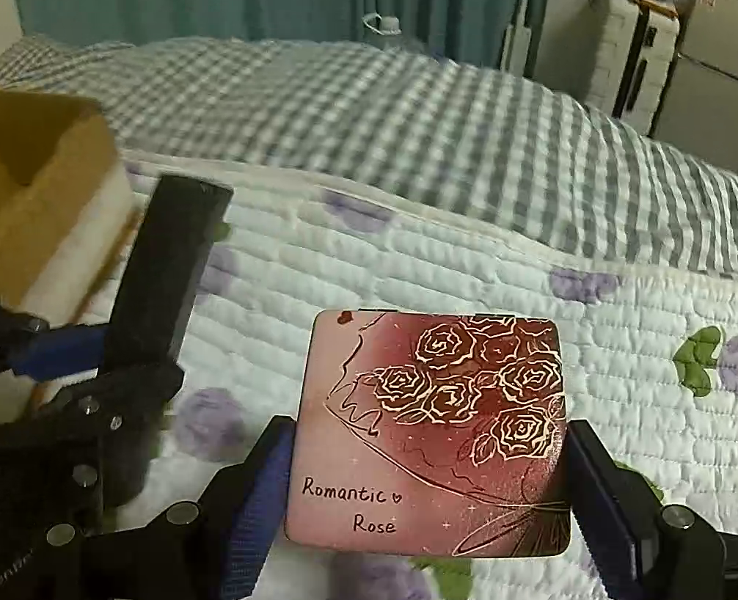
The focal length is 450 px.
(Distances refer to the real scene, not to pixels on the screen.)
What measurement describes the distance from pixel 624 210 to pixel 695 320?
105mm

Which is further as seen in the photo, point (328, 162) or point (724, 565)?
point (328, 162)

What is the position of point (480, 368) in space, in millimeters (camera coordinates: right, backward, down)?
(28, -113, 18)

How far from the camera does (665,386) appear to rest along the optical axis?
0.655 ft

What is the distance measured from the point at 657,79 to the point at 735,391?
1515 millimetres

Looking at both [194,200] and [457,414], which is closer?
[457,414]

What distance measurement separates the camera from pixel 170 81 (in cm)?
42.2

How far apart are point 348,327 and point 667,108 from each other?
67.03 inches

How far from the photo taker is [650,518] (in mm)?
65

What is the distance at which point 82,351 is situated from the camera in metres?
0.14

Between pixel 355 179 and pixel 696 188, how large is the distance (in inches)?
10.98

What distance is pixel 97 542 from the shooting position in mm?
70

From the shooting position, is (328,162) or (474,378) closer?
(474,378)

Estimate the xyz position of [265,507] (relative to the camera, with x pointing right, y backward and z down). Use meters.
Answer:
(-0.023, -0.089, 0.044)

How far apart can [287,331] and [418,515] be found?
166 mm

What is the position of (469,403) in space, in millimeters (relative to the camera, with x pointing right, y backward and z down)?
(25, -109, 26)

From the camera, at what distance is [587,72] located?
1.38 meters

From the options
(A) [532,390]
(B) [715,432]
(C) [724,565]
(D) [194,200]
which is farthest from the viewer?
(B) [715,432]

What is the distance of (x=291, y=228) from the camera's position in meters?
0.27

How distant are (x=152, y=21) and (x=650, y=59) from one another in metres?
1.59

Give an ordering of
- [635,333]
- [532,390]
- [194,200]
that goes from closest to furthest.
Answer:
[532,390]
[194,200]
[635,333]

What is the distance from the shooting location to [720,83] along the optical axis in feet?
3.57

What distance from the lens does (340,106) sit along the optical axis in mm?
339
